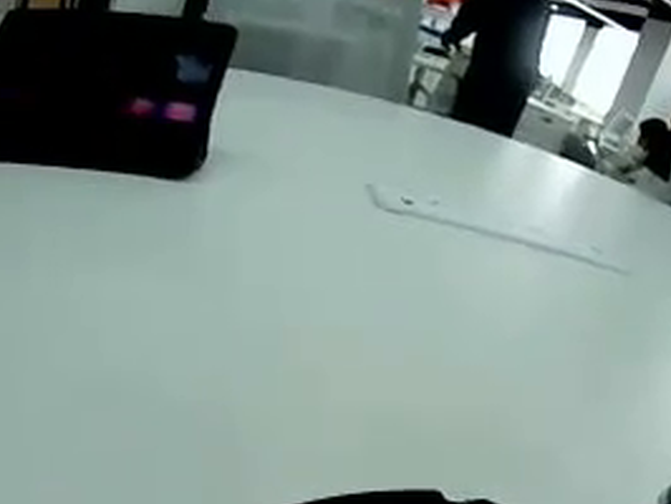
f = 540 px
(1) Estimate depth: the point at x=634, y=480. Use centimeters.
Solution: 22.6 cm from the camera.
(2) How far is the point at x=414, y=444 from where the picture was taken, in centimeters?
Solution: The camera is 21.7 cm from the point at x=414, y=444.
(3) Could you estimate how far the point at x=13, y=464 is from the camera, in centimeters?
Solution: It's roughly 15.7 cm from the lens.
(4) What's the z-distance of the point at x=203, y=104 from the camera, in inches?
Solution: 16.6 in from the camera.
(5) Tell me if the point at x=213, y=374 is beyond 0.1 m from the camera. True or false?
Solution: true
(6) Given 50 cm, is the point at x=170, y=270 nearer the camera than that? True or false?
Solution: true
